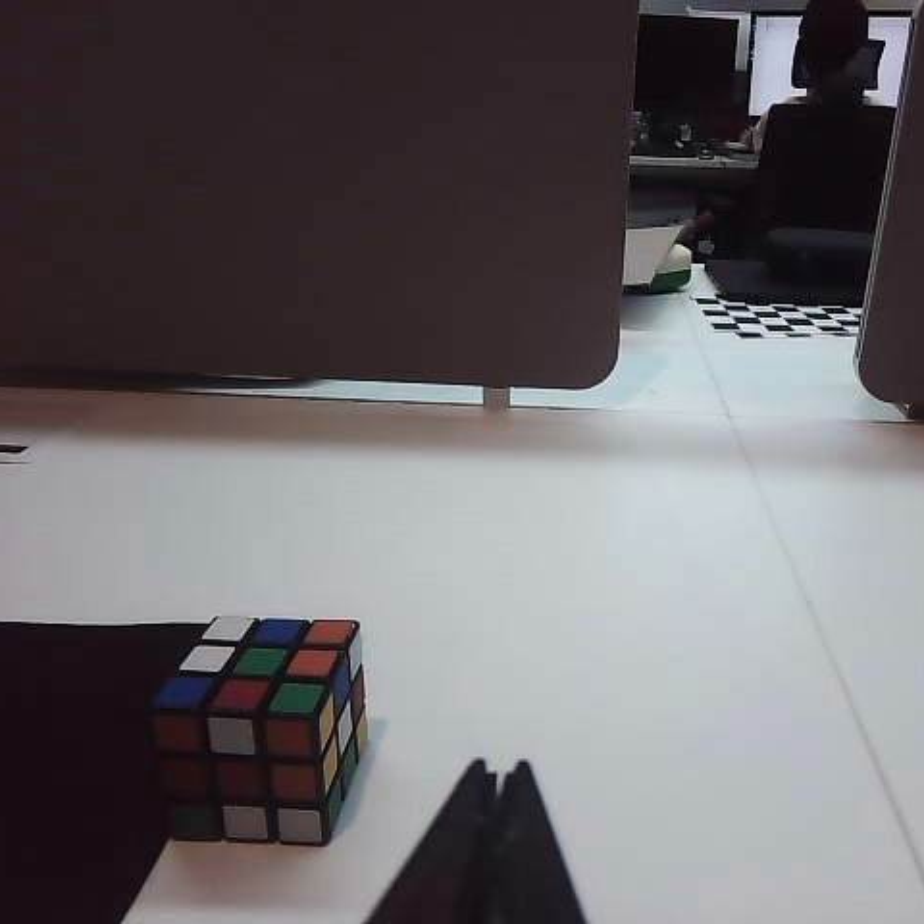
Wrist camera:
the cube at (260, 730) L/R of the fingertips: Left.
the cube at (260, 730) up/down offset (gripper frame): 6 inches down.
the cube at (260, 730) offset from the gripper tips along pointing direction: 5 inches.
